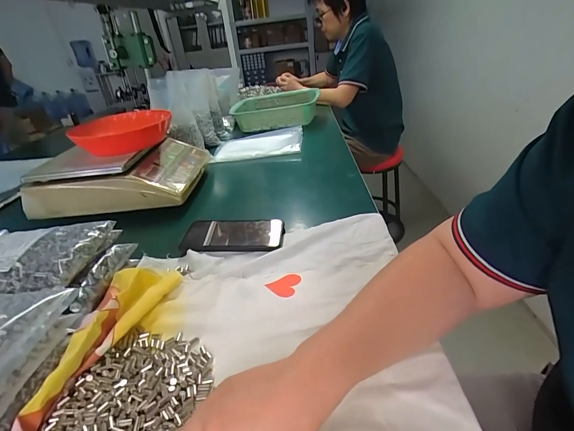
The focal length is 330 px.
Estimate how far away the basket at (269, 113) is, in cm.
113.5
